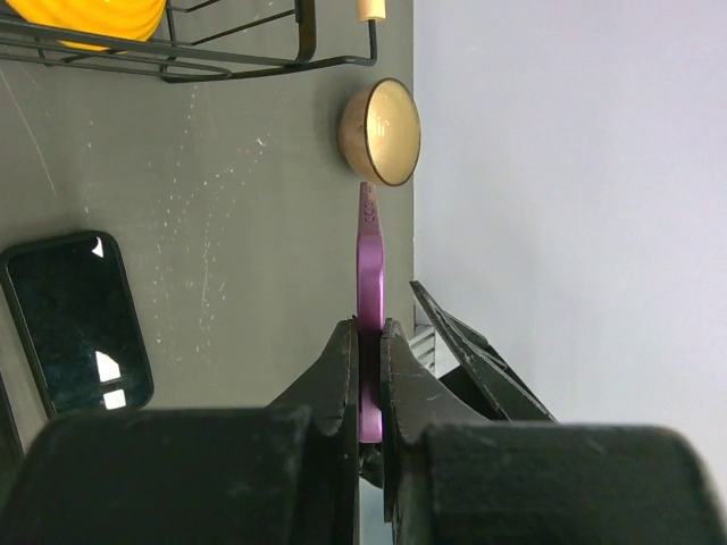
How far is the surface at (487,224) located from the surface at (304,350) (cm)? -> 37.6 centimeters
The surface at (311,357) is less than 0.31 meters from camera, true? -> no
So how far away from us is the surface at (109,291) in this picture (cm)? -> 33.7 centimeters
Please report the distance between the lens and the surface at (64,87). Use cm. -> 31.1 centimeters
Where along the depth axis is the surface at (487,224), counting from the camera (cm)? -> 73.5 centimeters
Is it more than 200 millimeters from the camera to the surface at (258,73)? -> yes
